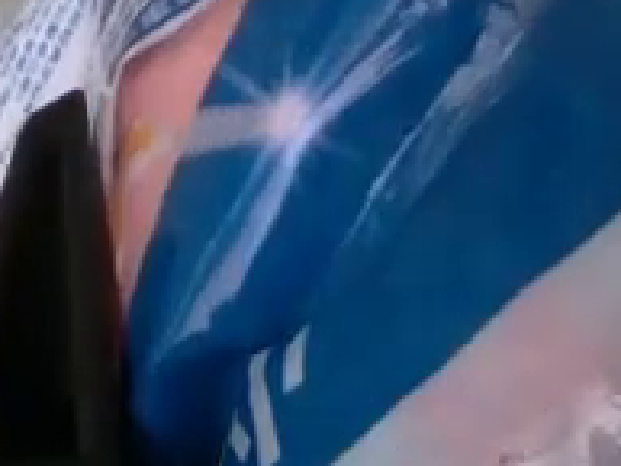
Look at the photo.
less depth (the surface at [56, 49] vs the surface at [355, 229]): the surface at [355, 229]
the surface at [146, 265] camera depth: 8.6 cm
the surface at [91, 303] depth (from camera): 8.7 cm
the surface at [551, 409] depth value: 6.9 cm
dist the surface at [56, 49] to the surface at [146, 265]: 4.9 cm
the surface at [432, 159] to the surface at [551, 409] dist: 1.8 cm
